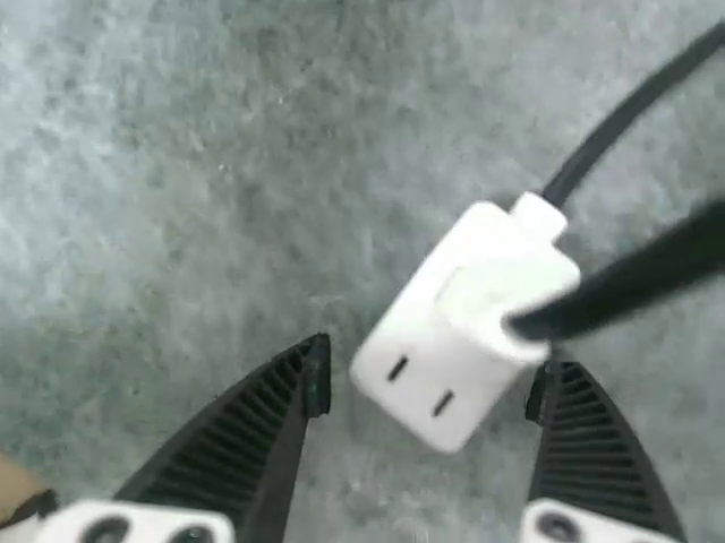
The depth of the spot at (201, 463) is 8 centimetres.
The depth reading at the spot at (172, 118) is 13 centimetres.
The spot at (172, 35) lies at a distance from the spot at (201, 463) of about 10 centimetres.
